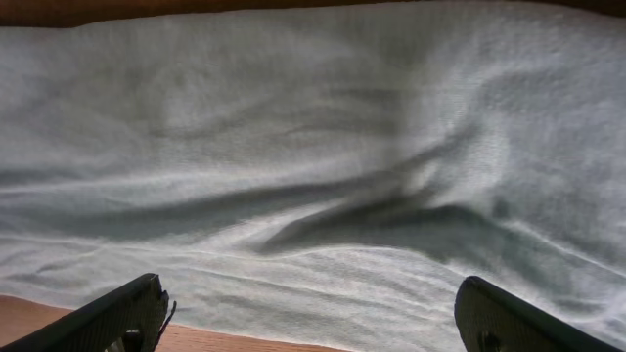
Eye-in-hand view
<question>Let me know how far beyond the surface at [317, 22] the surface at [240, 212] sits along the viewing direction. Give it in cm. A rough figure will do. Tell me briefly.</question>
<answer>The surface at [240, 212] is farther by 4 cm.</answer>
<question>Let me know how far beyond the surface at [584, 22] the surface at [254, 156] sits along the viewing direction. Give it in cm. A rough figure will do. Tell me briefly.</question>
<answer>The surface at [254, 156] is farther by 5 cm.</answer>
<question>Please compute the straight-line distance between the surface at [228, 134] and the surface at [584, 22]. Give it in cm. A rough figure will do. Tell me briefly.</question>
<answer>Close to 13 cm.</answer>
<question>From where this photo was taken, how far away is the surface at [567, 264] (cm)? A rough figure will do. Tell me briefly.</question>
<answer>About 13 cm.</answer>
